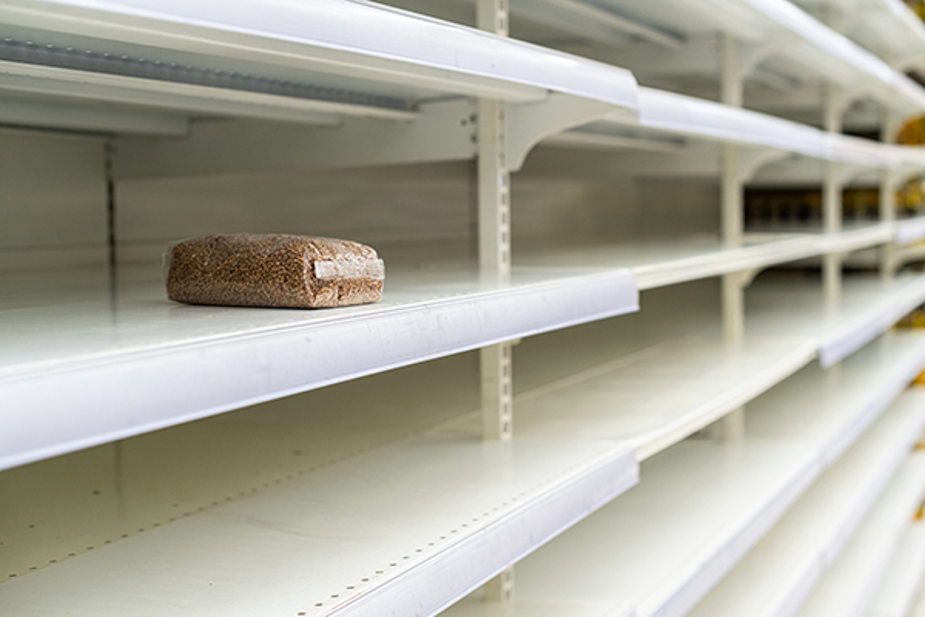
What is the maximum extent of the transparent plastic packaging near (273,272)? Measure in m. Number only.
0.2
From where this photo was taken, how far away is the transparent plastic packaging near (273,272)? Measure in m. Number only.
1.2
